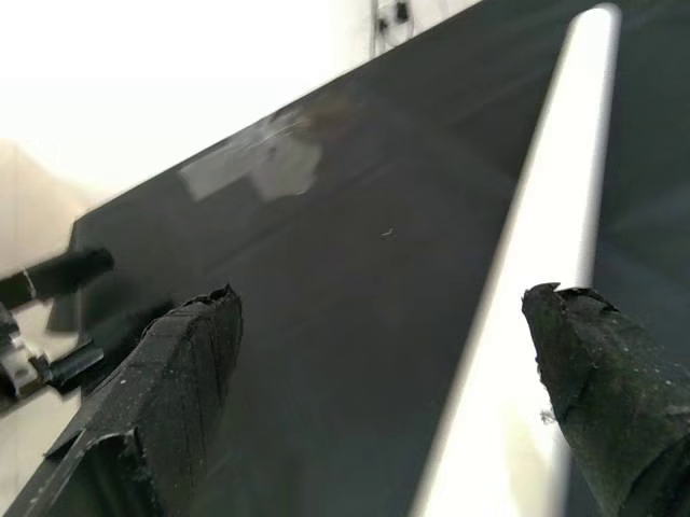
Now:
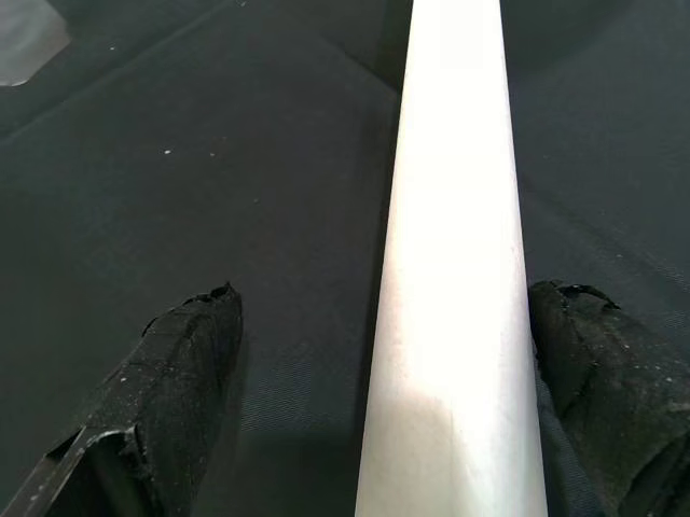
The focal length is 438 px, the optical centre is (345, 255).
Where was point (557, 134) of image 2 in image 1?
[662, 228]
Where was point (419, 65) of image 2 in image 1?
[552, 182]
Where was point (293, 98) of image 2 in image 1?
[466, 202]
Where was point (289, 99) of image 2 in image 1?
[463, 202]
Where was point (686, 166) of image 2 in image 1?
out of view
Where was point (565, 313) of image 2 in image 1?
on the gripper
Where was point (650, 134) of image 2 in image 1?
out of view
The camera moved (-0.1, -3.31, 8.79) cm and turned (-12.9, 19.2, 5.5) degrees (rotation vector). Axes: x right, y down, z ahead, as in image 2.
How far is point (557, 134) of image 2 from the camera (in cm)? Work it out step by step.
In image 1: (662, 228)
Lens distortion: small
With the camera's turn undone = (662, 228) rotated by (12.9, -19.2, -5.5) degrees = (477, 117)
Disparity in x = 477 - 557 = -80 px
Pixels from centre = 477 - 345 = 132 px
Depth = (focal length * move right - pixels from centre * move ahead) / disparity = (438 * (-0.1) - 132 * 8.79) / (-80) = (-43.8 - 1160.28) / (-80) = -1204.08 / (-80) = 15.1 cm
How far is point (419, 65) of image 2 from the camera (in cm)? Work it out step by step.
In image 1: (552, 182)
Lens distortion: small
With the camera's turn undone = (552, 182) rotated by (12.9, -19.2, -5.5) degrees = (387, 74)
Disparity in x = 387 - 419 = -32 px
Pixels from centre = 387 - 345 = 42 px
Depth = (focal length * move right - pixels from centre * move ahead) / disparity = (438 * (-0.1) - 42 * 8.79) / (-32) = (-43.8 - 369.18) / (-32) = -412.98 / (-32) = 12.9 cm
